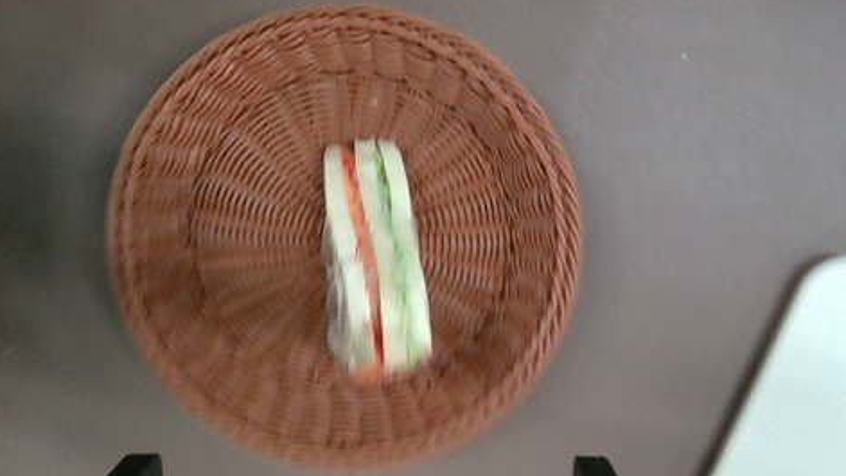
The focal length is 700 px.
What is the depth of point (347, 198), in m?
0.421
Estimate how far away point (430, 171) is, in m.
0.460
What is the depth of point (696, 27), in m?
0.461
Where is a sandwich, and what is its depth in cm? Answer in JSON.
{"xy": [374, 252], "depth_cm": 40.0}
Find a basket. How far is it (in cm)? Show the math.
Location: (205, 270)
Opposite edges: (127, 143), (563, 329)
Apparent size = √((563 − 127)² + (329 − 143)²) = 474 px
Actual size ≈ 29.2 cm
Distance from the camera = focal length × actual size / apparent size = 700 × 29.2 / 474 = 43.1 cm
